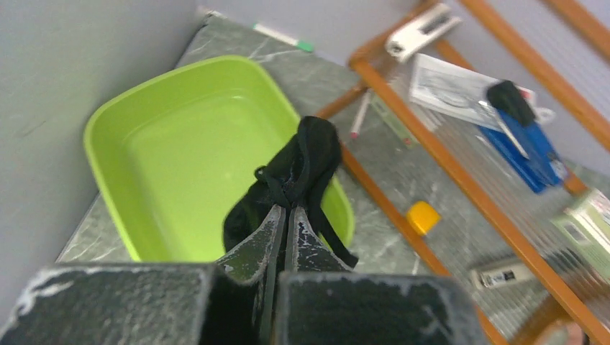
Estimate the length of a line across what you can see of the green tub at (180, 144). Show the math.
Physical span: about 28.3 cm
Edge pixels: (107, 207), (295, 113)
Apparent span = sqrt((295 - 107)^2 + (207 - 113)^2) = 210 px
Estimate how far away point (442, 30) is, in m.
0.412
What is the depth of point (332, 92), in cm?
57.9
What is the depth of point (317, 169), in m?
0.151
